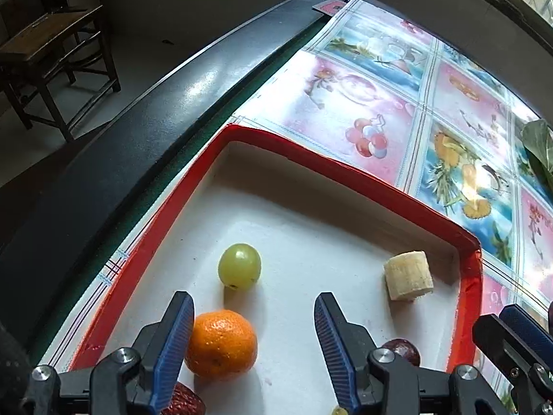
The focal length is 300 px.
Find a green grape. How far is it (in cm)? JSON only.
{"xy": [239, 266], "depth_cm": 15.2}
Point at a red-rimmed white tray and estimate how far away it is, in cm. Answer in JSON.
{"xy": [180, 205], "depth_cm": 16.8}
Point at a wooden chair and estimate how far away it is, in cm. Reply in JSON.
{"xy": [42, 51], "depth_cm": 70.6}
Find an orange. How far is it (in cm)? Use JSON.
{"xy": [222, 344], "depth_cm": 12.1}
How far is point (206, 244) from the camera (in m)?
0.176
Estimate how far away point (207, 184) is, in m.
0.186
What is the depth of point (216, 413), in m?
0.133
